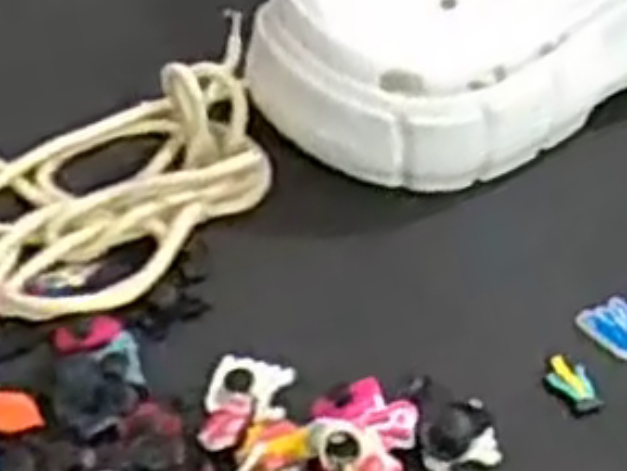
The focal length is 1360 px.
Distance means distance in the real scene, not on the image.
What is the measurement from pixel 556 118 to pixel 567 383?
13.5 centimetres

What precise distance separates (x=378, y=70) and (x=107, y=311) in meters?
0.144

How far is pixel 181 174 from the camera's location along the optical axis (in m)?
0.582

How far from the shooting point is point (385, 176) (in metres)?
0.585

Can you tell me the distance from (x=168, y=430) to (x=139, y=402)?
0.018m

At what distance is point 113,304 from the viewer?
1.771 ft

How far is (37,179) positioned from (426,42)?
0.179 m

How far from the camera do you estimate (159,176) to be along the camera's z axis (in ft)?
1.916

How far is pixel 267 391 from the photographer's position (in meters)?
0.507

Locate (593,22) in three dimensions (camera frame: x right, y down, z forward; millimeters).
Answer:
(120, -91, 584)

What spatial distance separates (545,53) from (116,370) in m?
0.224

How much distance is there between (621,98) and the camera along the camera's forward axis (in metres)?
0.637

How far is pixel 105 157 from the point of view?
1.996 ft

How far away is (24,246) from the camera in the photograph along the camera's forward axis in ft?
1.852

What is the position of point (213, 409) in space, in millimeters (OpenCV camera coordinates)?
(-37, 65, 506)

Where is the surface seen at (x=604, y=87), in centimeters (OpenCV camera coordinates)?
(13.0, -6.6, 60.7)

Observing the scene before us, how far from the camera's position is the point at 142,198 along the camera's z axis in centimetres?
57.2
